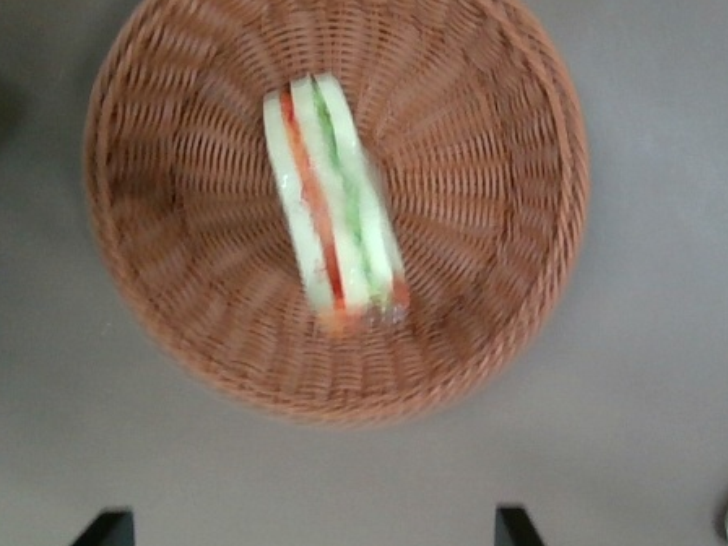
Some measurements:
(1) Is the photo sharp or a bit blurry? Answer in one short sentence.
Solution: The photo is a bit blurry.
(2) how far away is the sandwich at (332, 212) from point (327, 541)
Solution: About 11.0 in
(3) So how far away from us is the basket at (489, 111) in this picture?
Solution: About 15.5 in
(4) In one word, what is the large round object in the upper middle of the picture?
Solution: Basket
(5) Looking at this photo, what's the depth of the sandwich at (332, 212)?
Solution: About 13.1 in
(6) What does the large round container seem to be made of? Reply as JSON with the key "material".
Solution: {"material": "wicker"}
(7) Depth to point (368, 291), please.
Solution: About 13.1 in
